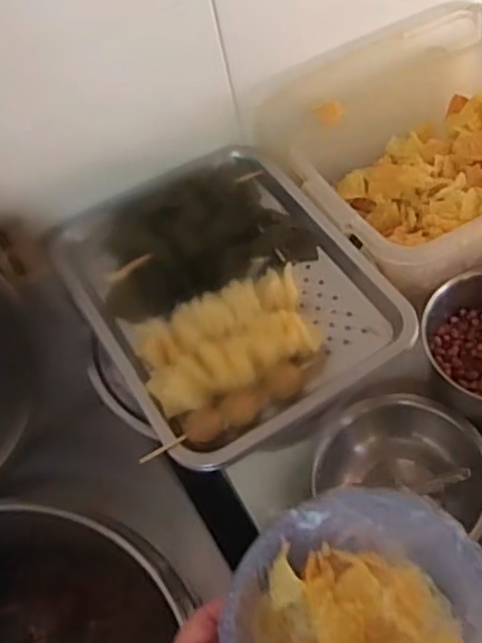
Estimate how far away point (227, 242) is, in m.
0.657
